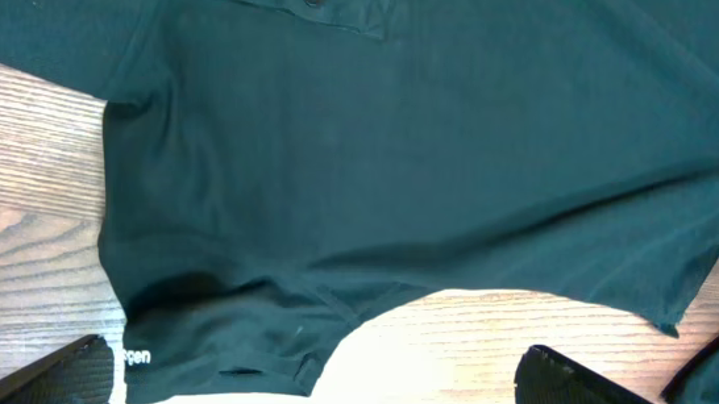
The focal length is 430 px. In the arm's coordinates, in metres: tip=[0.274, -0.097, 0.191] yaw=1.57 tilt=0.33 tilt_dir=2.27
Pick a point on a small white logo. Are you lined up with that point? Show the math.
Small white logo: at (133, 357)
Going straight down, the gripper lands at: (240, 189)
Gap right in the image ≈ -0.076 m
Gap up in the image ≈ -0.111 m
Image right, in the arm's axes = (cos(yaw), sin(yaw)) = (cos(1.57), sin(1.57)) = (0.001, 1.000)
Image up, in the arm's axes = (-sin(yaw), cos(yaw)) = (-1.000, 0.001)
Move = gap right × image right + gap up × image up = -0.076 × (0.001, 1.000) + (-0.111) × (-1.000, 0.001) = (0.111, -0.076) m
Target = tip + move = (0.274, -0.097) + (0.111, -0.076) = (0.385, -0.173) m
Length of the move = √(0.111² + (-0.076)²) = 0.135 m
Lined up (within 0.02 m)? 0.135 ≥ 0.02, so no
